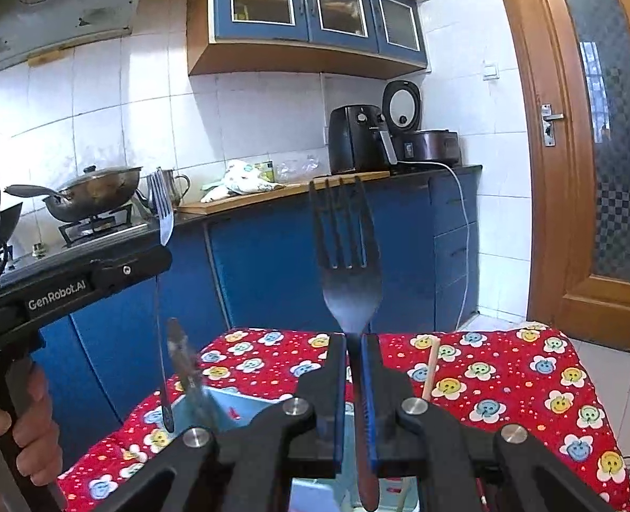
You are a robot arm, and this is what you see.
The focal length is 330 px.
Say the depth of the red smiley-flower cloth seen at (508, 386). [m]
0.305 m

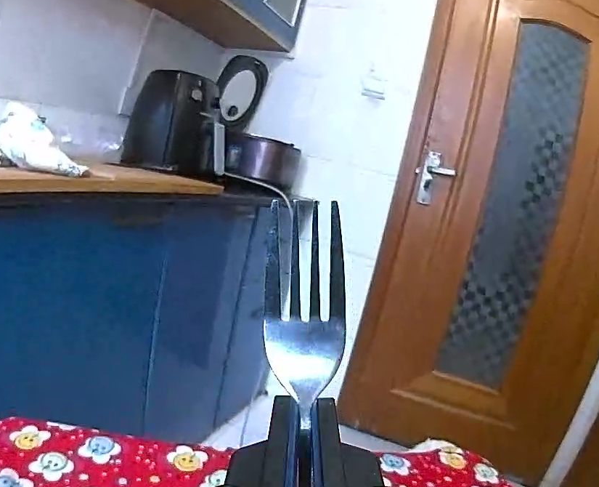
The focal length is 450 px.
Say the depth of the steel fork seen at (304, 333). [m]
0.128 m

